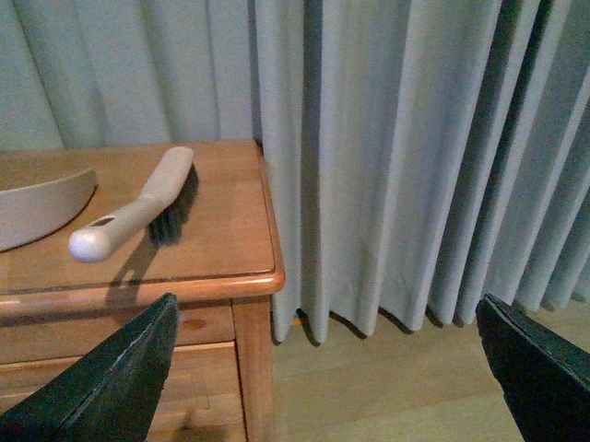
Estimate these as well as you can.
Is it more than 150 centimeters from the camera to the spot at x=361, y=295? no
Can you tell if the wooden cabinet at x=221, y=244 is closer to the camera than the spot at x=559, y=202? yes
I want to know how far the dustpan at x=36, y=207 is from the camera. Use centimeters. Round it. I'd estimate 36 centimeters.
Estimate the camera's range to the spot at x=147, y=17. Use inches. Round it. Approximately 22 inches.
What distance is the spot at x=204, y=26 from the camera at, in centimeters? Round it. Estimated at 58 centimeters.
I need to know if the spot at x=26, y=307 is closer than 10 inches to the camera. no
